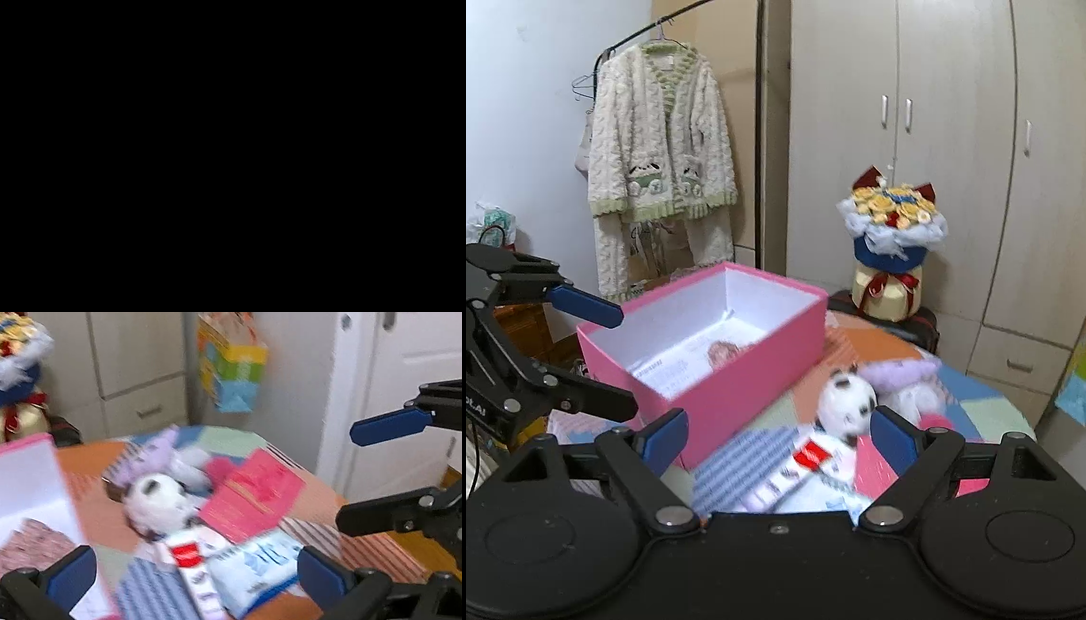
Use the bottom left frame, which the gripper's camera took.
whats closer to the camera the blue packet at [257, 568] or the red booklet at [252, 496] blue packet
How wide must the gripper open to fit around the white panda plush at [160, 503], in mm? 79
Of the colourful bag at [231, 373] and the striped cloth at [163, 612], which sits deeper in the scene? colourful bag
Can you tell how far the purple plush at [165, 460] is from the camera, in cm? 47.1
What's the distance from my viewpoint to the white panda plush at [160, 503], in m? 0.394
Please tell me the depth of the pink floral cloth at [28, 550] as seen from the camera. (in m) 0.358
